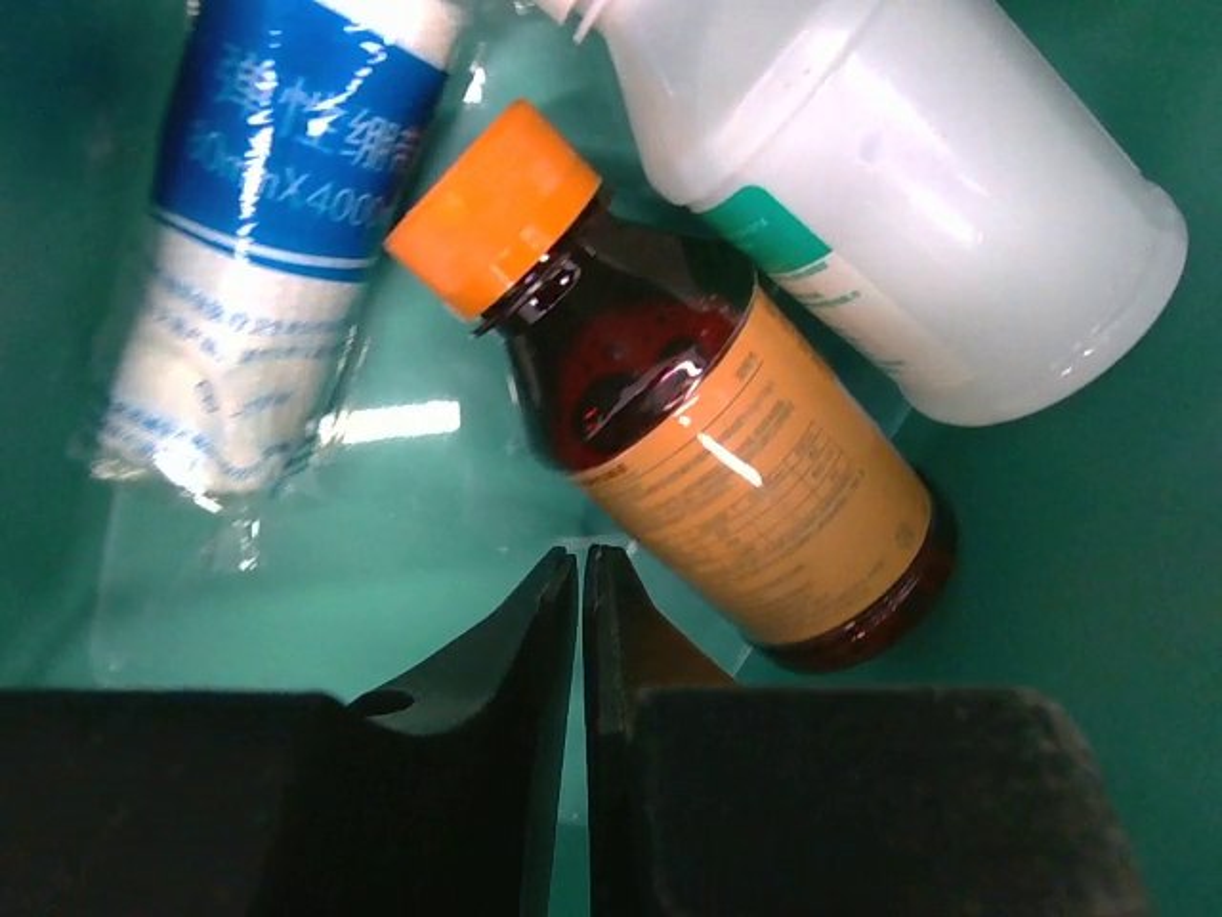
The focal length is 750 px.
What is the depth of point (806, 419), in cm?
10.7
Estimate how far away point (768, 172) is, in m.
0.092
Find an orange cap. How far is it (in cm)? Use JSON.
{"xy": [516, 191], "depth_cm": 9.3}
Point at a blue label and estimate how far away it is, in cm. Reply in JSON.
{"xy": [298, 113], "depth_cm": 9.5}
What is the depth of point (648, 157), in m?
0.099
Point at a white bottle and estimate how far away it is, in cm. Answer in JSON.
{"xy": [898, 157], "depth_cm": 9.0}
